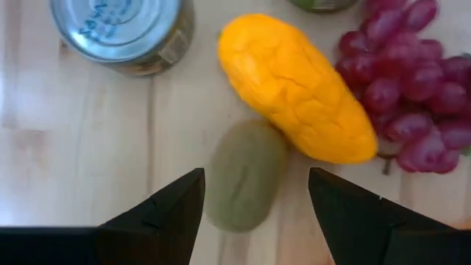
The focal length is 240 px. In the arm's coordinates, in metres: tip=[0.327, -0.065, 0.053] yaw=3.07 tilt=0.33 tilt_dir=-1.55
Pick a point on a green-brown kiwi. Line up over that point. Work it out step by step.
Green-brown kiwi: at (246, 182)
Where the gripper would land: (256, 164)
Gap right in the image ≈ -0.006 m
Gap up in the image ≈ -0.010 m
Image right, in the arm's axes = (cos(yaw), sin(yaw)) = (cos(3.07), sin(3.07)) = (-0.997, 0.072)
Image up, in the arm's axes = (-sin(yaw), cos(yaw)) = (-0.072, -0.997)
Move = gap right × image right + gap up × image up = -0.006 × (-0.997, 0.072) + (-0.010) × (-0.072, -0.997) = (0.007, 0.010) m
Goal = tip + move = (0.327, -0.065) + (0.007, 0.010) = (0.334, -0.055) m
Length of the move = √(0.007² + 0.010²) = 0.012 m
Already lined up (within 0.02 m)? 0.012 < 0.02, so yes
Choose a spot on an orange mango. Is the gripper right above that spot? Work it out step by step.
Orange mango: at (295, 88)
Where the gripper would land: (256, 164)
Gap right in the image ≈ 0.019 m
Gap up in the image ≈ 0.043 m
Image right, in the arm's axes = (cos(yaw), sin(yaw)) = (cos(3.07), sin(3.07)) = (-0.997, 0.072)
Image up, in the arm's axes = (-sin(yaw), cos(yaw)) = (-0.072, -0.997)
Move = gap right × image right + gap up × image up = 0.019 × (-0.997, 0.072) + 0.043 × (-0.072, -0.997) = (-0.022, -0.042) m
Goal = tip + move = (0.327, -0.065) + (-0.022, -0.042) = (0.305, -0.107) m
Length of the move = √((-0.022)² + (-0.042)²) = 0.047 m
Lined up (within 0.02 m)? 0.047 ≥ 0.02, so no
